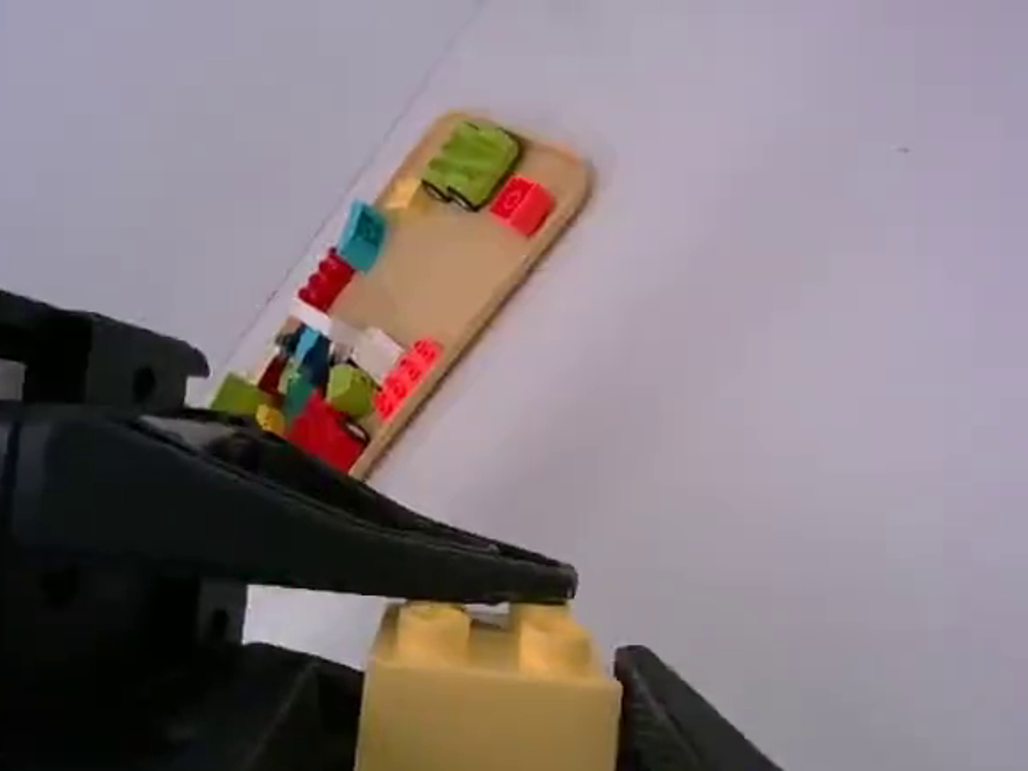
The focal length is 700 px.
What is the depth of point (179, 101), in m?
0.664
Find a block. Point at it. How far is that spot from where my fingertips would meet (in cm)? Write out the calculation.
Where the fingertips would meet: pixel (468, 688), depth ≈ 9.5 cm
Block: pixel (490, 716), depth ≈ 8.6 cm
Ahead = object depth − fingertip depth = 8.6 − 9.5 = -0.9 cm
Right of the fingertips ≈ 0.3 cm
Down from the fingertips ≈ 0.0 cm
Distance = √(ahead² + right² + down²) = √((-0.9)² + 0.3² + 0.0²) = 0.9 cm
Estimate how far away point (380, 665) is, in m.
0.087
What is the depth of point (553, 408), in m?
0.392
